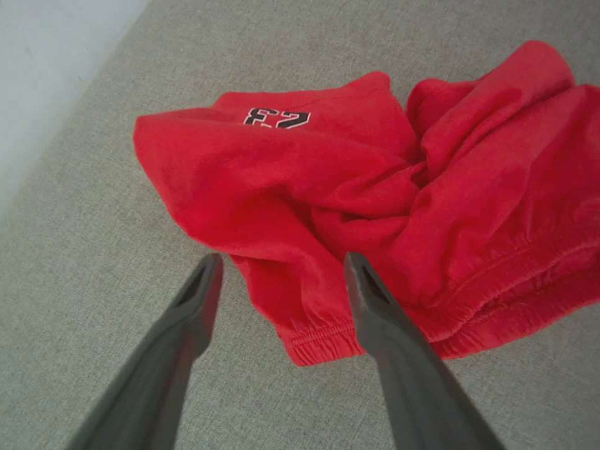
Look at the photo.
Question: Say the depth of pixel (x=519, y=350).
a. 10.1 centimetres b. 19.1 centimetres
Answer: b.

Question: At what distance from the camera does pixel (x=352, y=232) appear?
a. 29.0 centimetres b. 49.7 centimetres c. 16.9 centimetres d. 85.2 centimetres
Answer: c.

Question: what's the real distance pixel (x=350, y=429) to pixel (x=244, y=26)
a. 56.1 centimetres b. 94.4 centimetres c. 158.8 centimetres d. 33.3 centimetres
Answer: d.

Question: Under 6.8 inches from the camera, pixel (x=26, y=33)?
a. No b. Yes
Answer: a.

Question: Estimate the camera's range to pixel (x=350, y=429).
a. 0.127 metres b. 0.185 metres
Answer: b.

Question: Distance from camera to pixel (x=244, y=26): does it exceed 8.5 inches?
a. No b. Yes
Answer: b.

